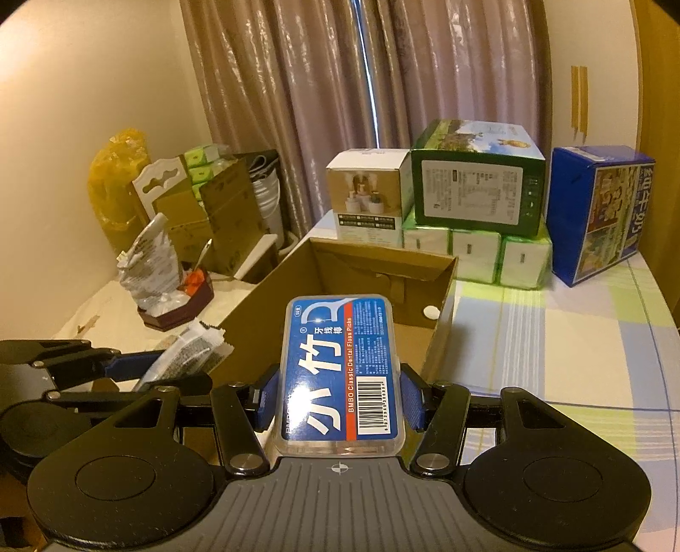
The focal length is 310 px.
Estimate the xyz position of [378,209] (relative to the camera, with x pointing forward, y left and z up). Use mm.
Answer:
(540, -68, 148)

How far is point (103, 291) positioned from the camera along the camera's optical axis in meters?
1.305

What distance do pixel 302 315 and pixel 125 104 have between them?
183.4 cm

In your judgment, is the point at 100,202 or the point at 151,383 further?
the point at 100,202

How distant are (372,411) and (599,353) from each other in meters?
0.438

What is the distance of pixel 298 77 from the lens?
4.238 ft

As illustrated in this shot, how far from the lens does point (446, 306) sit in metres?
0.315

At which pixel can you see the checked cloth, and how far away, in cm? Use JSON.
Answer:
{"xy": [553, 340], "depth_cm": 38.6}

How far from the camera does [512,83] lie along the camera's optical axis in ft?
3.291

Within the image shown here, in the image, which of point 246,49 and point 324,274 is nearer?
point 324,274

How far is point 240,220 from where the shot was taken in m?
1.310

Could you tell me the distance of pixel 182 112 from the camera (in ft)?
5.089

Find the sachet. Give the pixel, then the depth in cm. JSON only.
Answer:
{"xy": [191, 353], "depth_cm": 19.4}

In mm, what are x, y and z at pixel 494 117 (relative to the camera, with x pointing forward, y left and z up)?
(1140, -694, 788)

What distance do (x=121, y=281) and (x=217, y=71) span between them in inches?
52.74

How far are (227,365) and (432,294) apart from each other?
0.272 meters

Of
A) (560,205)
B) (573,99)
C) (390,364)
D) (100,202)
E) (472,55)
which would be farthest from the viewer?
(100,202)

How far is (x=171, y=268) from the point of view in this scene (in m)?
1.070

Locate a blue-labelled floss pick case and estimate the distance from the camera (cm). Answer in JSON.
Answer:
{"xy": [340, 370], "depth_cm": 12.5}

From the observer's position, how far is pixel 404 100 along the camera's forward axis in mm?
1223
